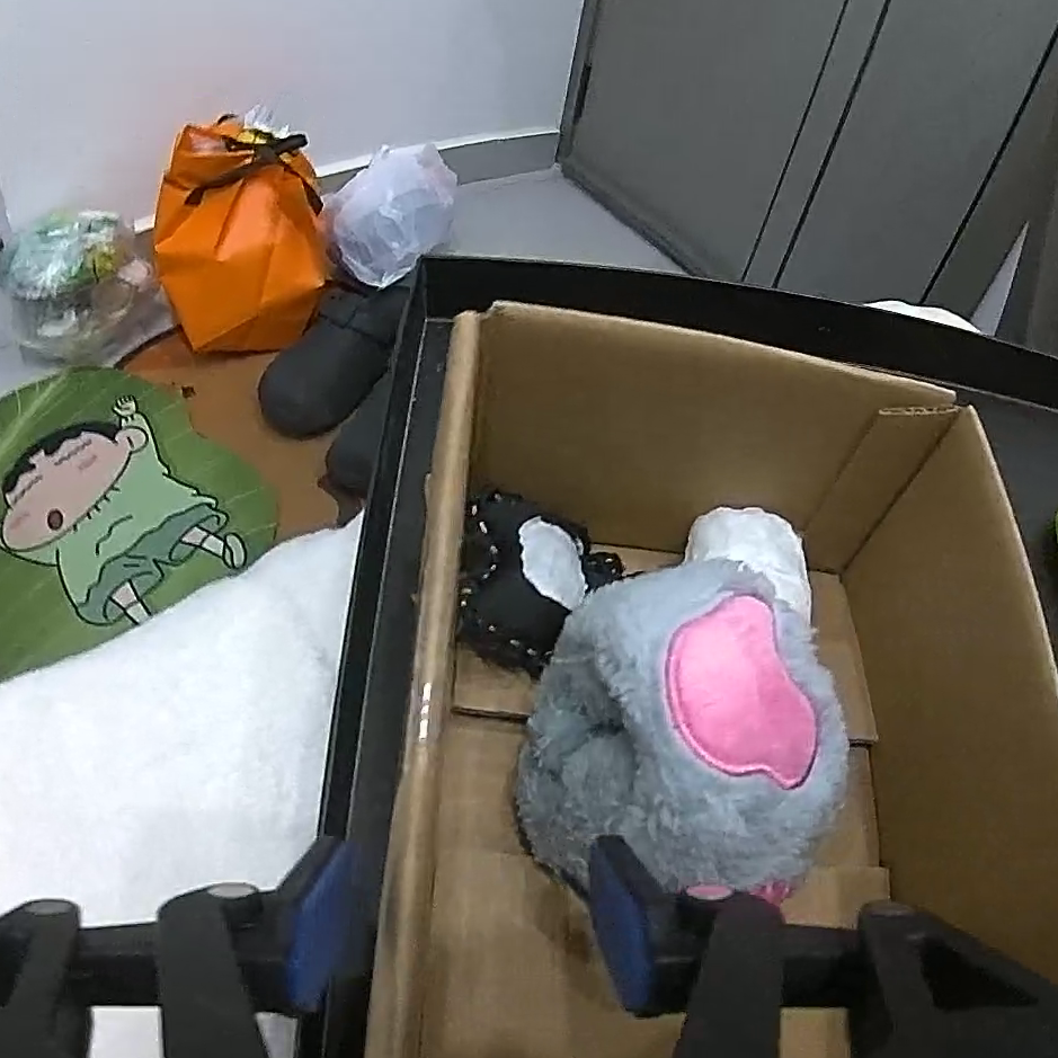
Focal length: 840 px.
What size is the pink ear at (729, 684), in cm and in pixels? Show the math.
Physical size ≈ 4.2 cm
Edge pixels: (699, 615), (771, 781)
Size in pixels = √((771 - 699)² + (781 - 615)²) = 181 px
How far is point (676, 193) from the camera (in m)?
1.135
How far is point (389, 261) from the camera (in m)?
0.975
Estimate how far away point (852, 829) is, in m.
0.243
